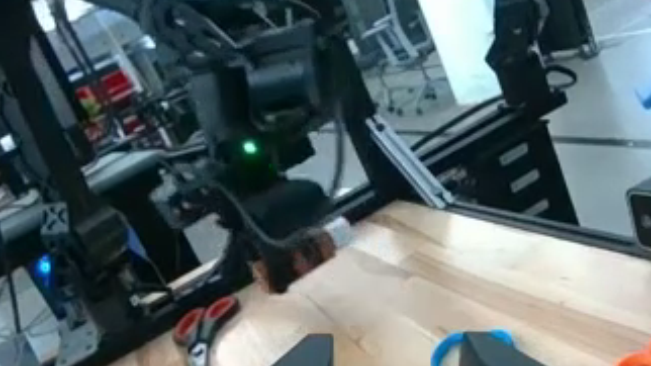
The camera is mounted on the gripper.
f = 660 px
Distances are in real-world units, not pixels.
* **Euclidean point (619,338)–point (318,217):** 24 centimetres
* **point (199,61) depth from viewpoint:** 52 centimetres
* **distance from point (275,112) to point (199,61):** 7 centimetres
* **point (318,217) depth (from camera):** 52 centimetres
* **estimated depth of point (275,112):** 54 centimetres
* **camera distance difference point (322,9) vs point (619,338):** 38 centimetres
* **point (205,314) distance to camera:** 69 centimetres
